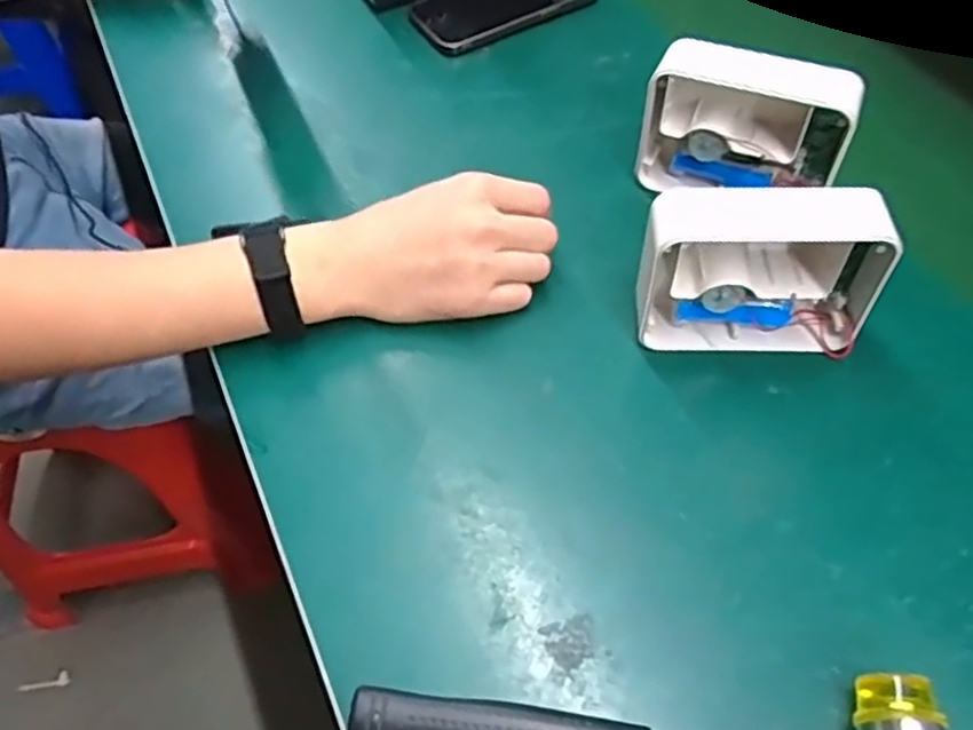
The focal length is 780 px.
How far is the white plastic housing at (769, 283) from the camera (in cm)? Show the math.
Edges: (639, 260), (900, 260)
Real span: about 15.0 cm
Span in pixels = 900 - 639 = 261 px
Depth = focal length * real span / span in pixels = 780 * 15.0 / 261 = 44.8 cm
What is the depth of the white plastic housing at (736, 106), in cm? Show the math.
Edges: (643, 114), (860, 114)
Real span: about 14.5 cm
Span in pixels = 860 - 643 = 217 px
Depth = focal length * real span / span in pixels = 780 * 14.5 / 217 = 52.1 cm
